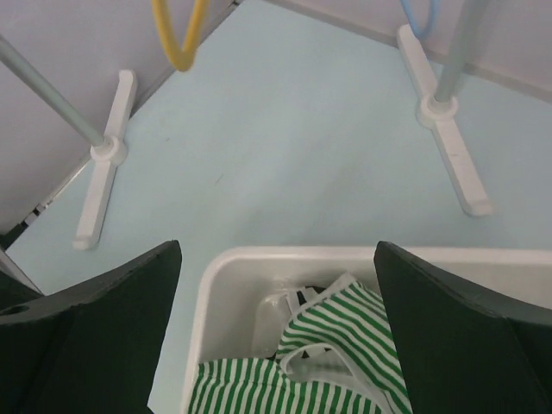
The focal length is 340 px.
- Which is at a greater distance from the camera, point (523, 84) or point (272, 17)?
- Point (272, 17).
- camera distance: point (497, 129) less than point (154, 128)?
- Yes.
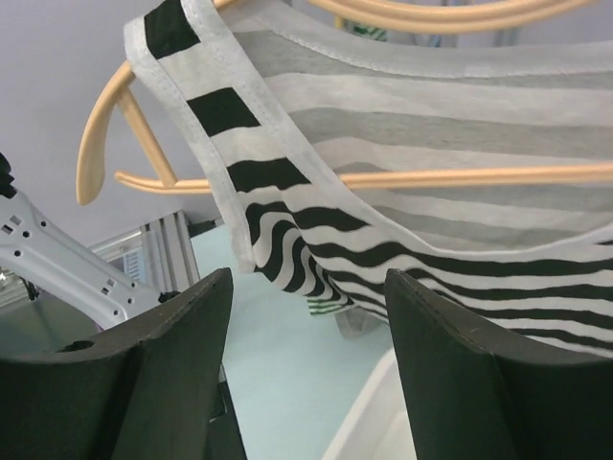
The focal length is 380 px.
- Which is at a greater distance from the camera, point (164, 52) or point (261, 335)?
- Point (261, 335).
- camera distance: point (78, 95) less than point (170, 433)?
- No.
